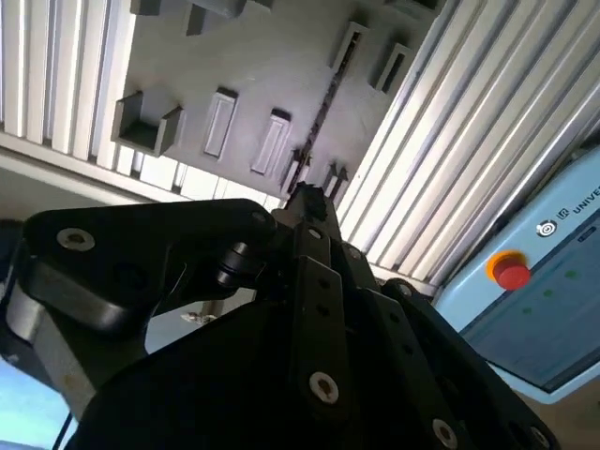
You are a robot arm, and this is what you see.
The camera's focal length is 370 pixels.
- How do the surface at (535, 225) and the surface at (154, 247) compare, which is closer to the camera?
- the surface at (154, 247)
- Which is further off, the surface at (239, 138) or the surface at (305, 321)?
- the surface at (239, 138)
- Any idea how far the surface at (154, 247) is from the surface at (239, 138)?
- 25.1 cm
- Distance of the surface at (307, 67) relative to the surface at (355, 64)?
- 3.8 cm
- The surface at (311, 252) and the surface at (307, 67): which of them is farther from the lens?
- the surface at (307, 67)
